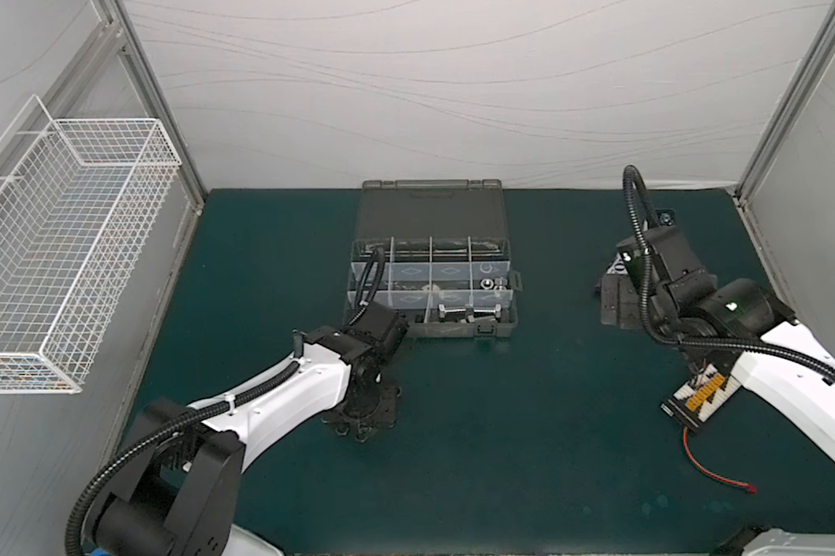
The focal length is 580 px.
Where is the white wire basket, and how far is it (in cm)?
(18, 290), 69.5 cm
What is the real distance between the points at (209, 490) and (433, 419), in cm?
51.3
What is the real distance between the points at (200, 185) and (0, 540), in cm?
72.9
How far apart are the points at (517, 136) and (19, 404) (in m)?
0.924
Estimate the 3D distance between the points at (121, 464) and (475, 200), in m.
0.915
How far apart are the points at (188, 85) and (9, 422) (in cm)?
62.7
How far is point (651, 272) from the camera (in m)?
0.586
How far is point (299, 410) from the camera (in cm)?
56.3
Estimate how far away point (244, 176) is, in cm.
124.5
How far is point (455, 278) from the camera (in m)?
1.070
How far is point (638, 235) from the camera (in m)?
0.579
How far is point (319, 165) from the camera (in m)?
1.225
